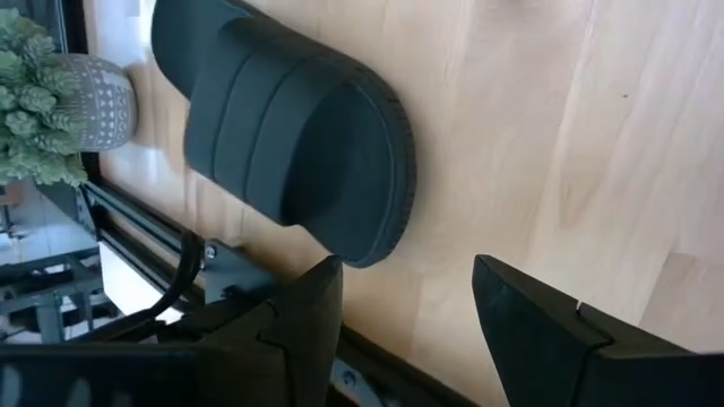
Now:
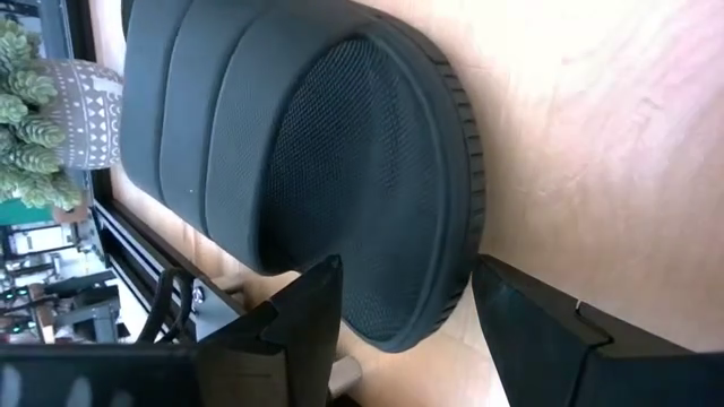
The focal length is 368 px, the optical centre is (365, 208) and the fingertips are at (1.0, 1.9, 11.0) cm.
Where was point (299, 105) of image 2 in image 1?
[312, 125]
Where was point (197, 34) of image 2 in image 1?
[252, 76]
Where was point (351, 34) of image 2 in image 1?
[344, 83]
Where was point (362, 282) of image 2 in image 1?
[345, 228]
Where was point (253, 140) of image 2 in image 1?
[285, 145]
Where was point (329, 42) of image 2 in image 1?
[333, 89]
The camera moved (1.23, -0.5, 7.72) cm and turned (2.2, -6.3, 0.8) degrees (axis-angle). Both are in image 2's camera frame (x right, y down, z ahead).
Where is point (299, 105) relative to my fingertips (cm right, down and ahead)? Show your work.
Match in image 1: (312, 125)
Lens distortion: small
Without the rotation = (312, 125) rotated by (-2.2, 6.3, -0.8) degrees = (352, 141)
Disparity in x = 352 − 299 = 53 px
Pixels from centre = 352 − 365 = -13 px
Depth = (focal length × move right − pixels from centre × move ahead) / disparity = (368 × 1.23 − (-13) × 7.72) / 53 = (452.64 − (-100.36)) / 53 = 553 / 53 = 10.4 cm
Right of the camera = (x − centre x) × depth / focal length = (299 − 365) × 10.4 / 368 = -1.9 cm
Down from the camera = (y − centre y) × depth / focal length = (105 − 208) × 10.4 / 368 = -2.9 cm
From the fingertips = (right, down, depth) − fingertips = (-1.9, -2.9, 10.4) − (1.0, 1.9, 11.0) = (-2.9, -4.8, -0.6) cm
If I closed now, would that point be between the fingertips? no
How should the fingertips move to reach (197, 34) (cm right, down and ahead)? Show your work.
Match in image 1: (252, 76)
Lens distortion: small
Without the rotation = (252, 76) rotated by (-2.2, 6.3, -0.8) degrees = (294, 96)
Disparity in x = 294 − 197 = 97 px
Pixels from centre = 294 − 365 = -71 px
Depth = (focal length × move right − pixels from centre × move ahead) / disparity = (368 × 1.23 − (-71) × 7.72) / 97 = (452.64 − (-548.12)) / 97 = 1000.76 / 97 = 10.3 cm
Right of the camera = (x − centre x) × depth / focal length = (197 − 365) × 10.3 / 368 = -4.7 cm
Down from the camera = (y − centre y) × depth / focal length = (34 − 208) × 10.3 / 368 = -4.9 cm
From the fingertips = (right, down, depth) − fingertips = (-4.7, -4.9, 10.3) − (1.0, 1.9, 11.0) = (-5.7, -6.8, -0.7) cm
If I closed now, would that point be between the fingertips? no
